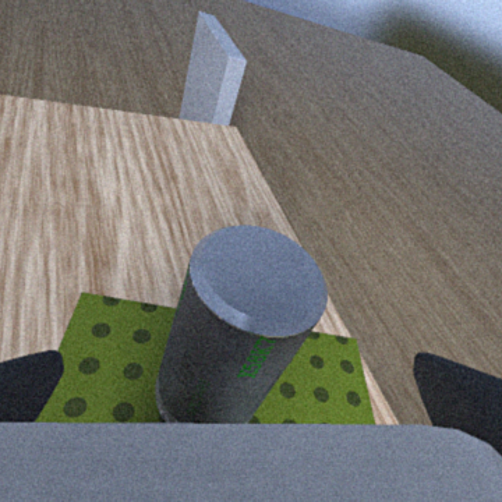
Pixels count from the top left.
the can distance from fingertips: 2.0 in
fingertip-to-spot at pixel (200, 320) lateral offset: 0.9 in left
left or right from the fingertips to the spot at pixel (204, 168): Left
